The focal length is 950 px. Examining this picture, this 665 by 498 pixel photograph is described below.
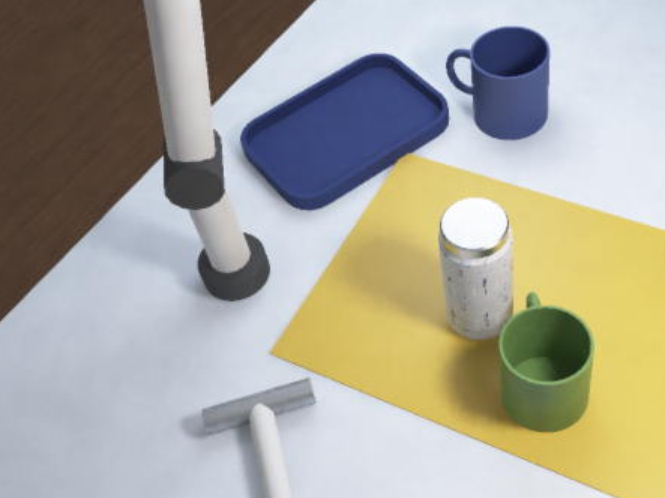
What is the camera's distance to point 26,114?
2.360m

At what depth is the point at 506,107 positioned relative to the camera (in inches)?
42.73

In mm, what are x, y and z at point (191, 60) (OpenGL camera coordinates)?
(-118, 158, -805)

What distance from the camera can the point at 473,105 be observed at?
3.728 feet

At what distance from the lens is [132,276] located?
108.9 centimetres

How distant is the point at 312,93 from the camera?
121.0cm

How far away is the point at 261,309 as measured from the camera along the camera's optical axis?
3.382 feet

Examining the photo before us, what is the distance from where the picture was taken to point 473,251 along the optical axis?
843 millimetres

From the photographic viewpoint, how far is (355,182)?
1111 mm

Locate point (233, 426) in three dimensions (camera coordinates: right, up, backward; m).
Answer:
(-0.097, -0.175, -0.934)
